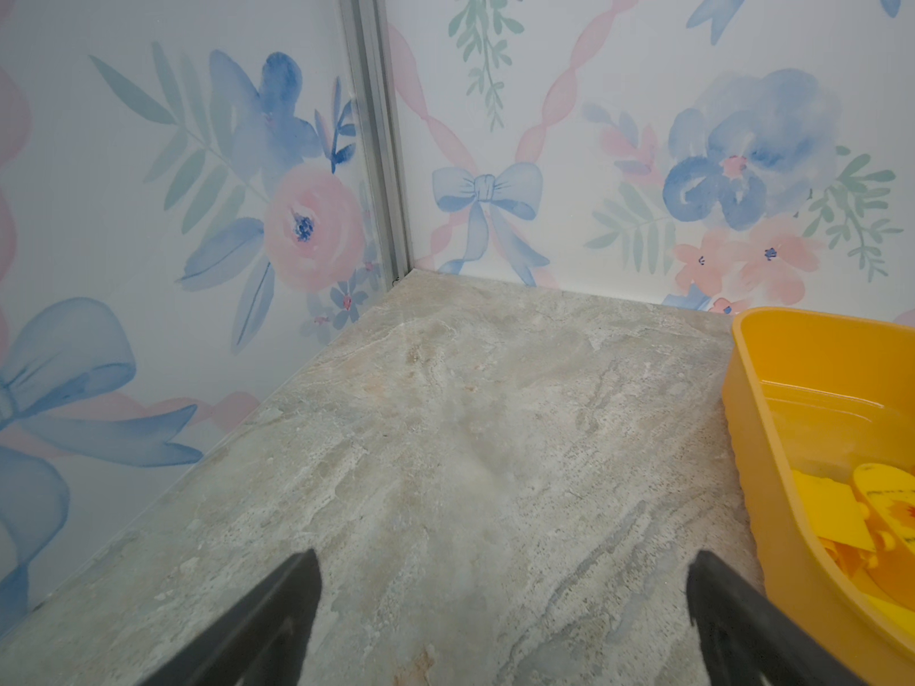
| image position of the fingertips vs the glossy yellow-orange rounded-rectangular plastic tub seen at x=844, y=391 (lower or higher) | lower |
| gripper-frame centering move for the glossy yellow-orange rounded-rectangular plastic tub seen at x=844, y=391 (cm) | 28.1 right; 7.9 down |
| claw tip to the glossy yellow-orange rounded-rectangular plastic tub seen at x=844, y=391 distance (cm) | 35.4 |
